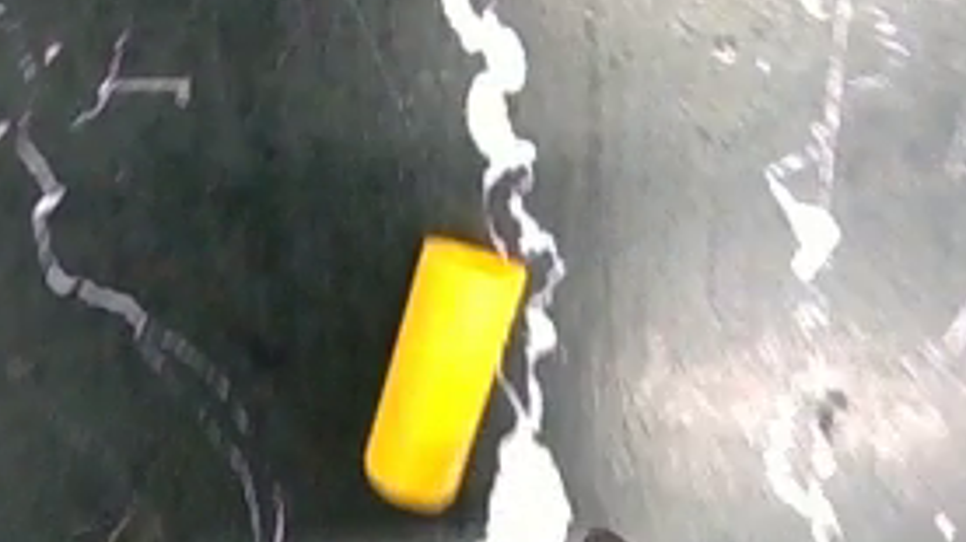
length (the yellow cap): 3cm
